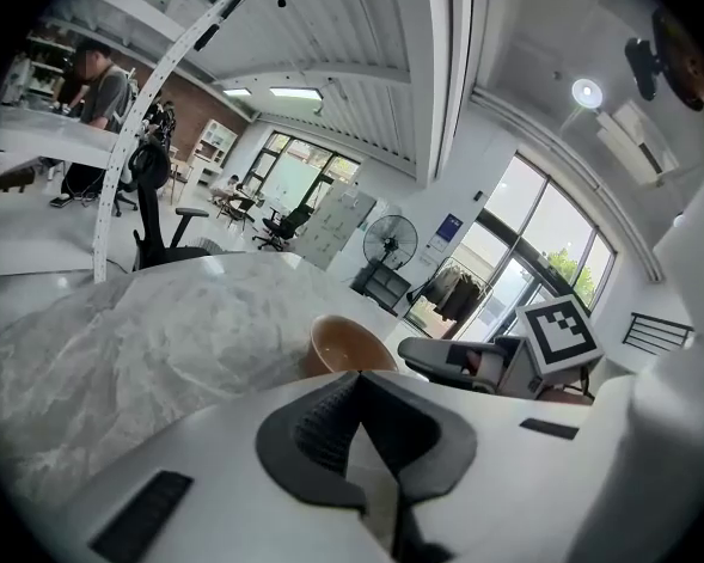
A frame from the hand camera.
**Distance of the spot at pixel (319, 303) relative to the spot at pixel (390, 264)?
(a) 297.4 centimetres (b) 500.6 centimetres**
(a)

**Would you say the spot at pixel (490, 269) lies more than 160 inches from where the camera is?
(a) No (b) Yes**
(a)

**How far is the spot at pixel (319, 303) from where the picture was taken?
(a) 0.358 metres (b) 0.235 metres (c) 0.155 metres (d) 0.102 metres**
(a)

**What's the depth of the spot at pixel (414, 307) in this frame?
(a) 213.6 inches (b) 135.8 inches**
(b)

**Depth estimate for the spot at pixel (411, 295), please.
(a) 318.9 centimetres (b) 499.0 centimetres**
(a)

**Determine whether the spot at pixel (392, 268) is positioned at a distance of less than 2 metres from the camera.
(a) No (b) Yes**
(a)

